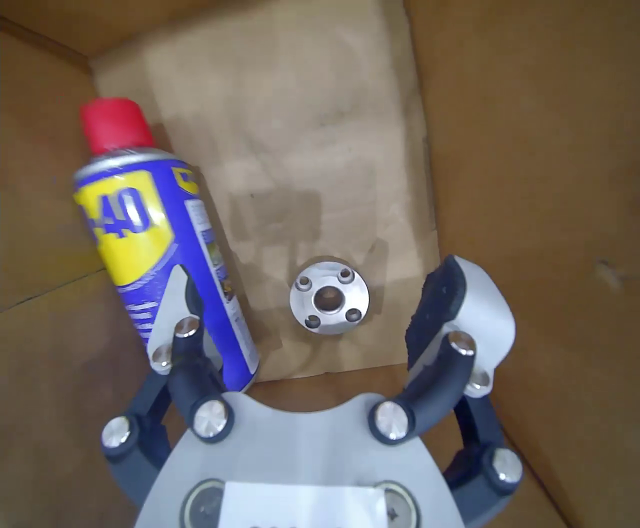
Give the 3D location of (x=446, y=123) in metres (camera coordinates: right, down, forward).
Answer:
(0.075, -0.075, 0.129)

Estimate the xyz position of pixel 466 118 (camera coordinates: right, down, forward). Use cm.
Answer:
(7.6, -6.8, 11.2)

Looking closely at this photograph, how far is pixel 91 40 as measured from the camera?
133 millimetres

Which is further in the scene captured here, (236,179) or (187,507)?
(236,179)

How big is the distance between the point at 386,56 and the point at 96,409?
10.47 inches

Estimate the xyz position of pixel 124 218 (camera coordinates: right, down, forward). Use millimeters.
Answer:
(-95, -19, 116)

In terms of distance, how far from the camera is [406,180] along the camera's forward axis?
0.164m

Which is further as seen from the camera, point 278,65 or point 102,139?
point 278,65

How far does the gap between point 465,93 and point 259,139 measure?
0.122m

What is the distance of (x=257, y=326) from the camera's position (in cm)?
20.4

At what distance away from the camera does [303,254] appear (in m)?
0.182

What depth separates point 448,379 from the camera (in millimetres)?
63

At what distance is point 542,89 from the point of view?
6.9 centimetres

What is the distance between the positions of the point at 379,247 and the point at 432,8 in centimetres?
14.0

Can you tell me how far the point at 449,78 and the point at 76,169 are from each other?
0.218 meters

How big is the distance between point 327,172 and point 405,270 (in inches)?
3.71

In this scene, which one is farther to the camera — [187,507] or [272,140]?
[272,140]

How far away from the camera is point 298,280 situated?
0.553ft

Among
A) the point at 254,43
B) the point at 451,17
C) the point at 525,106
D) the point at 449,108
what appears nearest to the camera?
the point at 525,106

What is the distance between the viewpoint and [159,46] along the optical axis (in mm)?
146

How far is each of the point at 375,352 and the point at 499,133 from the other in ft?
0.578

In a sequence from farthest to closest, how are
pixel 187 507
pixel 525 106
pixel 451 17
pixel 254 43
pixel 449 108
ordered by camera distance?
pixel 254 43 > pixel 449 108 > pixel 451 17 > pixel 525 106 > pixel 187 507

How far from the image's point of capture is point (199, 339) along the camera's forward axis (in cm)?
8.1
